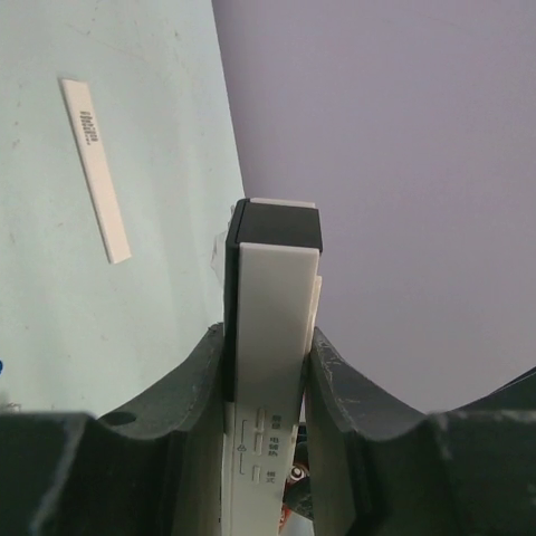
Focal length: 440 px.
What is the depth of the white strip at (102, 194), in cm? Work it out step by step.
Actual size: about 15.1 cm
Edge pixels: (73, 80), (120, 260)
Apparent size = sqrt((120 - 73)^2 + (260 - 80)^2) = 186 px
Depth = focal length * actual size / apparent size = 440 * 15.1 / 186 = 35.7 cm
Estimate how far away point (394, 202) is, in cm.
74.7
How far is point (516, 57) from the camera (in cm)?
66.6
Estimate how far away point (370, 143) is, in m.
0.742
